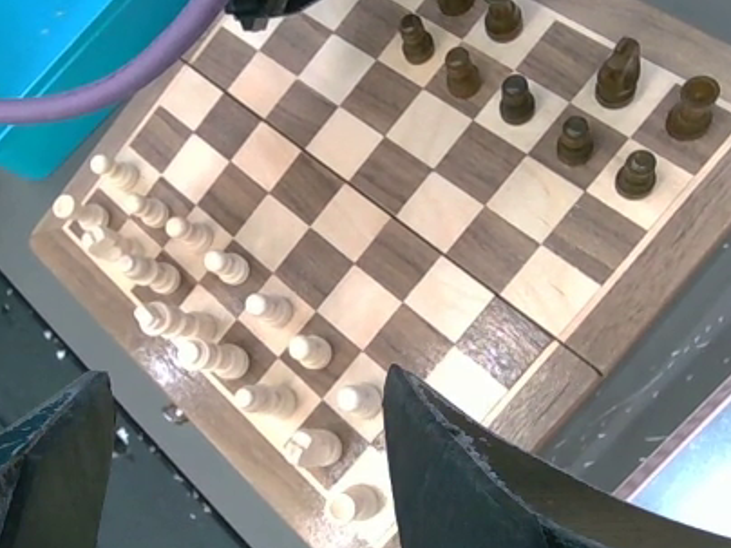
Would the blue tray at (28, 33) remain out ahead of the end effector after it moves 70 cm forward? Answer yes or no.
No.

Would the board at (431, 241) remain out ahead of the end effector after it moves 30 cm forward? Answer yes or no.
No.

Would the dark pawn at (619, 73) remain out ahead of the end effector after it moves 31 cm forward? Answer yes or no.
No.

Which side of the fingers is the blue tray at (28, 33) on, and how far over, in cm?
left: 16.3

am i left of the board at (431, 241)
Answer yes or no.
Yes.

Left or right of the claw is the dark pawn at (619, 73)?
right

